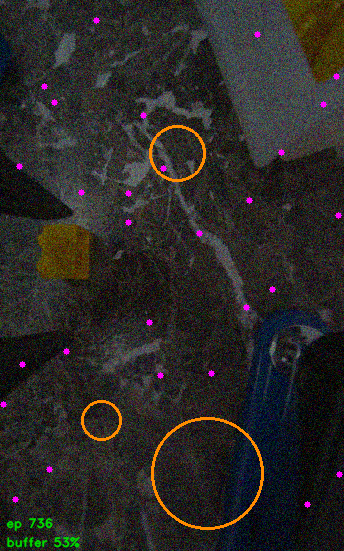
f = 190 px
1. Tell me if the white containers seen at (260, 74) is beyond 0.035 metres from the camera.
Yes.
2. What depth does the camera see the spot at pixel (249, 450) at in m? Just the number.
0.099
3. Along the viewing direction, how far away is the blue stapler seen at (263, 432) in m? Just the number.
0.099
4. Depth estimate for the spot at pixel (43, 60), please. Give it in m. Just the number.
0.139
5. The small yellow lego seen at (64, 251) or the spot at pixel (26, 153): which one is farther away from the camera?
spot at pixel (26, 153)
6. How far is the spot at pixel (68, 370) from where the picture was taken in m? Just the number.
0.121
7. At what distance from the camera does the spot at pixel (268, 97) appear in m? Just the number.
0.083
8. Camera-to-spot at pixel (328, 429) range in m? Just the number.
0.056
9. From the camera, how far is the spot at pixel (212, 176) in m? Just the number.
0.121
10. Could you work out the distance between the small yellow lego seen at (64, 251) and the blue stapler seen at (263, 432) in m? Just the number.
0.139
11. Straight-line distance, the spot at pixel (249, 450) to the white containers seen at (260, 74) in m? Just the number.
0.178
